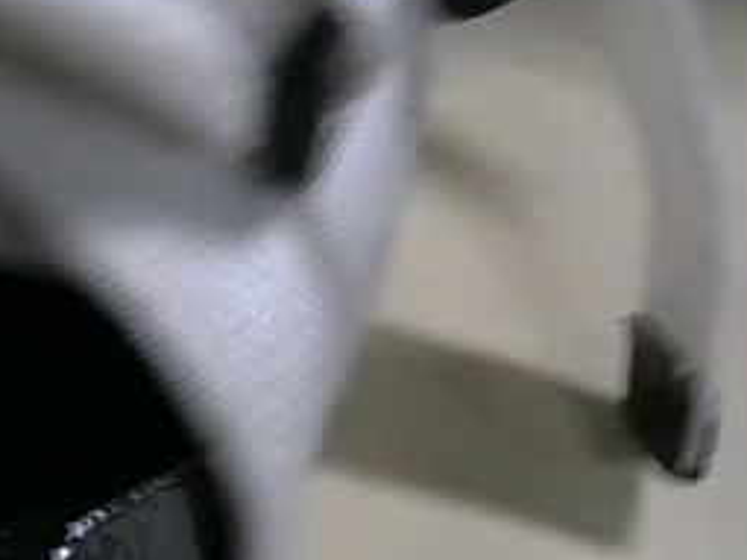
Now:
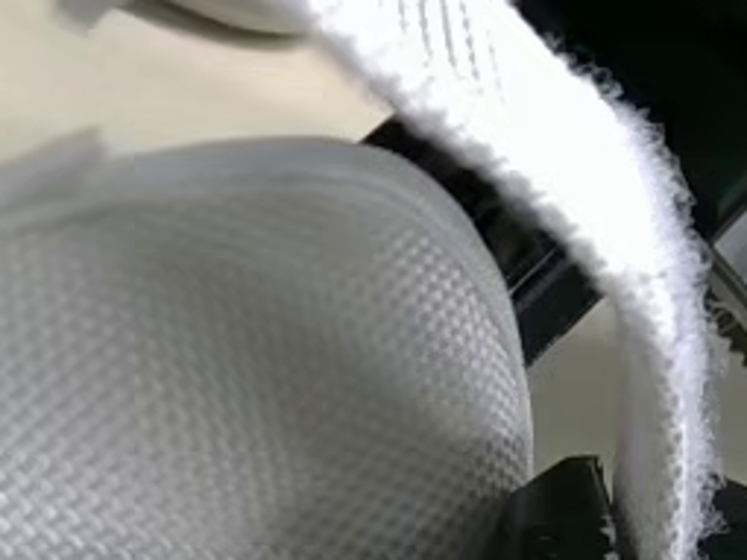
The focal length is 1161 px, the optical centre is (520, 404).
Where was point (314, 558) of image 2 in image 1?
out of view
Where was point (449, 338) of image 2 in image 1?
out of view
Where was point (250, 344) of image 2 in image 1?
out of view
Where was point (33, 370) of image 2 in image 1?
out of view
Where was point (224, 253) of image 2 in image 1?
out of view
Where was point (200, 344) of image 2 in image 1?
out of view
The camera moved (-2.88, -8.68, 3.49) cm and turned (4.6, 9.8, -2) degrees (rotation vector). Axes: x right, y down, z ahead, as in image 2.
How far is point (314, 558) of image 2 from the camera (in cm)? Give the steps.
Same point in image 1: out of view, so can't triangulate
Depth ≈ 8.4 cm
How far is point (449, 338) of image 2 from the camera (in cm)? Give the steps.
Same point in image 1: out of view, so can't triangulate
Depth ≈ 9.2 cm
